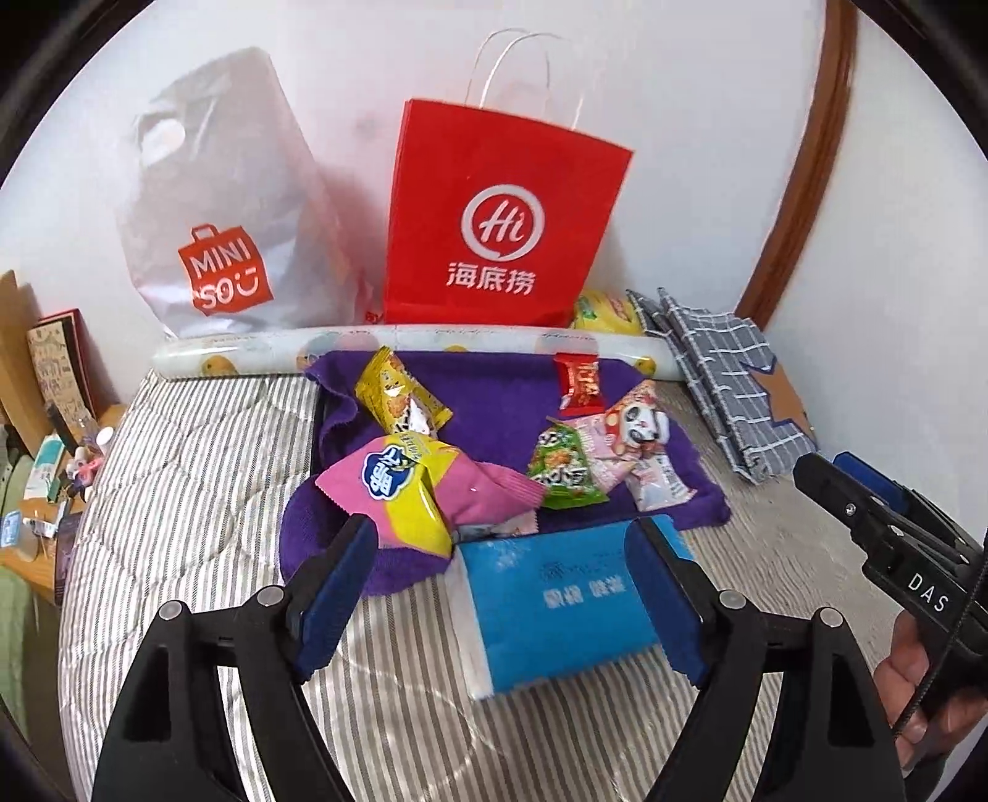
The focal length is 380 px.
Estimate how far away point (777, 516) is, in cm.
35.3
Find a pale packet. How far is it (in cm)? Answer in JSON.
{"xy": [664, 485], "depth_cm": 31.7}
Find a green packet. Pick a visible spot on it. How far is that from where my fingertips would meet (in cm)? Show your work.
Where the fingertips would meet: pixel (501, 519), depth ≈ 13.1 cm
Green packet: pixel (562, 472), depth ≈ 28.5 cm
Ahead = object depth − fingertip depth = 28.5 − 13.1 = 15.4 cm
Right of the fingertips ≈ 4.7 cm
Down from the fingertips ≈ 0.5 cm
Distance = √(ahead² + right² + down²) = √(15.4² + 4.7² + 0.5²) = 16.1 cm
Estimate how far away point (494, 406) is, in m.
0.371
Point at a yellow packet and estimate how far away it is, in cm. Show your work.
Pixel: (396, 395)
Opposite edges: (378, 421), (418, 382)
Size in pixels = √((418 − 378)² + (421 − 382)²) = 56 px
Real size ≈ 4.7 cm
Distance from the camera = focal length × real size ÷ size in pixels = 380 × 4.7 ÷ 56 = 31.9 cm
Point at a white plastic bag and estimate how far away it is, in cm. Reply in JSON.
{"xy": [229, 204], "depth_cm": 21.6}
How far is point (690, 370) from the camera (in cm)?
46.1
